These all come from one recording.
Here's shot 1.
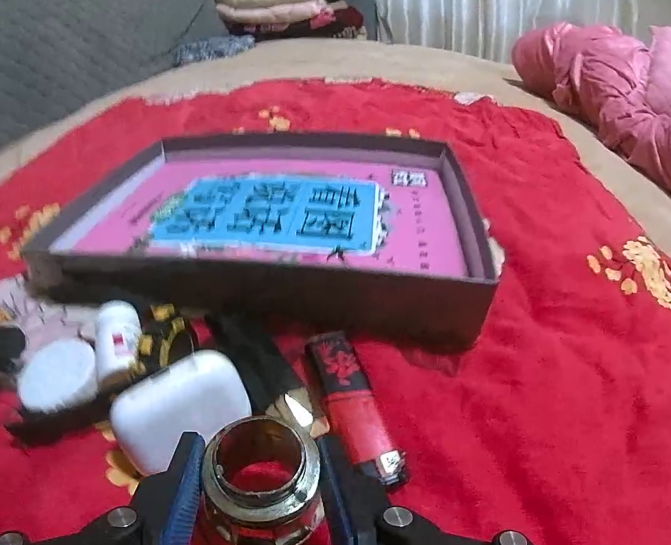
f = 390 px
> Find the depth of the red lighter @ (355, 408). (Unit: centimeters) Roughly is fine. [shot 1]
16 cm.
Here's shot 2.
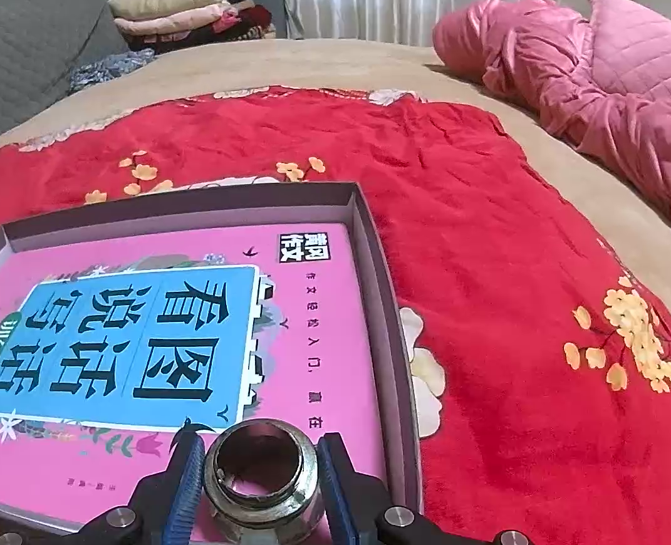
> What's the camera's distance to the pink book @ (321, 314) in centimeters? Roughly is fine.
20 cm.
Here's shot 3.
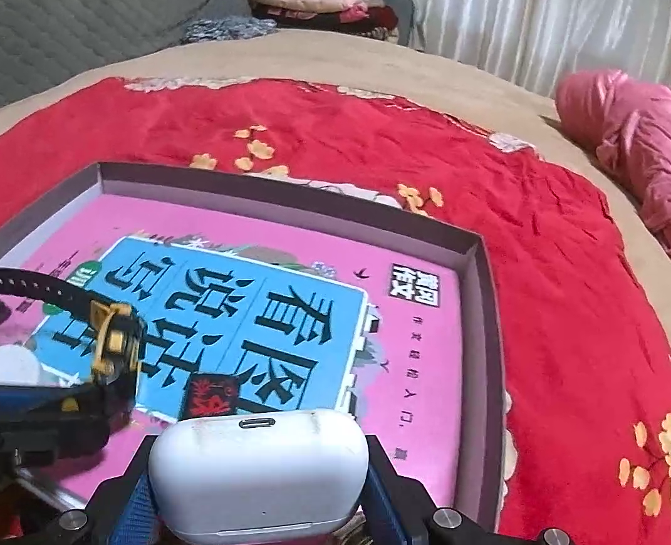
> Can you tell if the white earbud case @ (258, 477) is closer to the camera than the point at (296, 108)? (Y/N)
Y.
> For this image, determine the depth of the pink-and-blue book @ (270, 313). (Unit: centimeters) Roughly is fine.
20 cm.
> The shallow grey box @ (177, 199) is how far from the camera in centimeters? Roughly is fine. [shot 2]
26 cm.
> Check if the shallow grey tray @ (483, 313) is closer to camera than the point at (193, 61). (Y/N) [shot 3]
Y.
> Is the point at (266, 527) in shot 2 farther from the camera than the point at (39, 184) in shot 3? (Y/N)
N.
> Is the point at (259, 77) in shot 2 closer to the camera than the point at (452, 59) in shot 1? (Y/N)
Y.
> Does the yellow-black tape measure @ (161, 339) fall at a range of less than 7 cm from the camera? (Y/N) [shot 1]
N.
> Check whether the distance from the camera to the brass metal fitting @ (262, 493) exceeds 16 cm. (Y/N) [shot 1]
N.
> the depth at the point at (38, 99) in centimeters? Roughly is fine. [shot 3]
55 cm.
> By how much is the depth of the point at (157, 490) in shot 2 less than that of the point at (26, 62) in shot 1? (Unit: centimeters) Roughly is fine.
54 cm.
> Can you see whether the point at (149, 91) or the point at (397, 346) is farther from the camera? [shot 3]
The point at (149, 91).
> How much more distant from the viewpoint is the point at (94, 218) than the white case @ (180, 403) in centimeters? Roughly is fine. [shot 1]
15 cm.
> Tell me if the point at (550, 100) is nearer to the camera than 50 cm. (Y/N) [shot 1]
N.
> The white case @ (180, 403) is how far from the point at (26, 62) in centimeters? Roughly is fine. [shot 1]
101 cm.
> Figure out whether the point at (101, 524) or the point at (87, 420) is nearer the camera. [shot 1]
The point at (101, 524).
